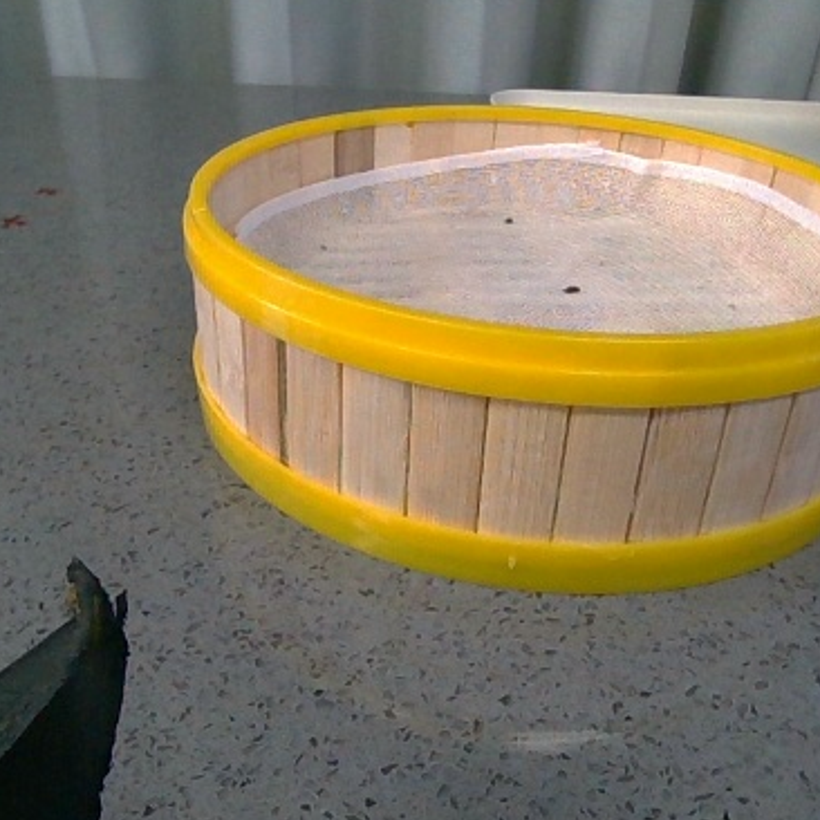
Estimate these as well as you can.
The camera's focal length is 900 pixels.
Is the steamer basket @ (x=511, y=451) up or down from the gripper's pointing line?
down
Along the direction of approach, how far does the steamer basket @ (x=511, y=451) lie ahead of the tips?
about 0.094 m
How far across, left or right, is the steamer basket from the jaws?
0.014 m to the right
